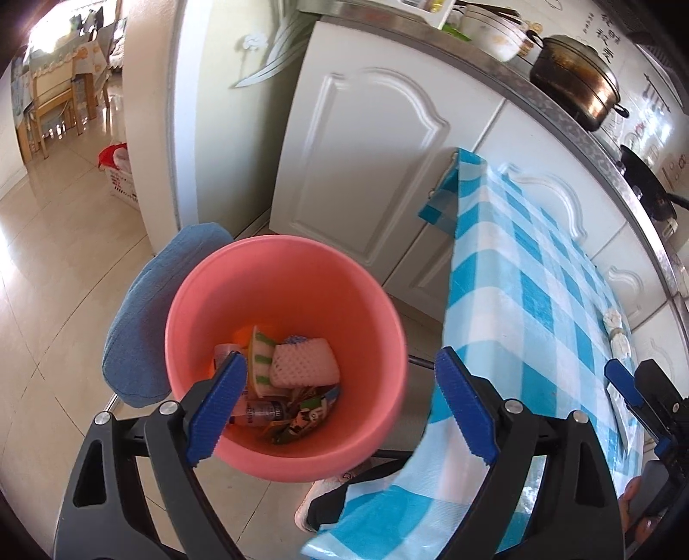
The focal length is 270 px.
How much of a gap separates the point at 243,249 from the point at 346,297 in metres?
0.123

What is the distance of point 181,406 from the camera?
0.223 ft

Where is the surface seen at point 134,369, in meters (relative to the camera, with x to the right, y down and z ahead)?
(-0.211, 0.090, 0.198)

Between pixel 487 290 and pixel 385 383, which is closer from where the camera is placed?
pixel 487 290

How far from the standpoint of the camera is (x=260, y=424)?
31.6 centimetres

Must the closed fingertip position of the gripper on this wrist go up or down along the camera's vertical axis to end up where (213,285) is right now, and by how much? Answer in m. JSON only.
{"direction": "up", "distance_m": 0.031}

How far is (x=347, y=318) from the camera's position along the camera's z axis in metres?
0.307

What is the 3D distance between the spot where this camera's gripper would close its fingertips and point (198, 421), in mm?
79

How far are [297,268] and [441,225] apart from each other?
1.336 ft

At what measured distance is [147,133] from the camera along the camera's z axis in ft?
1.137

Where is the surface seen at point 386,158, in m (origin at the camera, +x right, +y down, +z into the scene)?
(0.099, -0.263, 0.518)

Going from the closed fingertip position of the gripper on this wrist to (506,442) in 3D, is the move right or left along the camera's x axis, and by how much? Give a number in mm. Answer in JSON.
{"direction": "right", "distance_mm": 46}

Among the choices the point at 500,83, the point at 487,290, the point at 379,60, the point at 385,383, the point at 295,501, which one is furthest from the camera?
the point at 295,501

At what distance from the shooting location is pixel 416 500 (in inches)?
4.48

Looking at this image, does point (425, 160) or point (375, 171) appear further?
point (375, 171)

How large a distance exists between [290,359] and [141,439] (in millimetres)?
272

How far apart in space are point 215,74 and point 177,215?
0.991ft

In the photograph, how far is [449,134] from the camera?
1.396 ft

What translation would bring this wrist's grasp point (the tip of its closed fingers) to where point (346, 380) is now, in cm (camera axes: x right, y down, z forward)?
(0.8, 9.8, 20.7)

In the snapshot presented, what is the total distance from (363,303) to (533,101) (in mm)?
462

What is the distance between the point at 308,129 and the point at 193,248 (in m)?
0.418

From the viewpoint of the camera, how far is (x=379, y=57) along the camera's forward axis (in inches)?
14.35

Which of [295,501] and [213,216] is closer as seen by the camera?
[295,501]

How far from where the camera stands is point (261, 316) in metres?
0.342

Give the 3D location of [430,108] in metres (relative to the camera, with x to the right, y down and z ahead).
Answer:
(0.172, -0.331, 0.405)

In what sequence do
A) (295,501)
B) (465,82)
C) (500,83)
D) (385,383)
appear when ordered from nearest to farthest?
(385,383) < (500,83) < (465,82) < (295,501)

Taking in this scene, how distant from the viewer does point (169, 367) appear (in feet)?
0.507
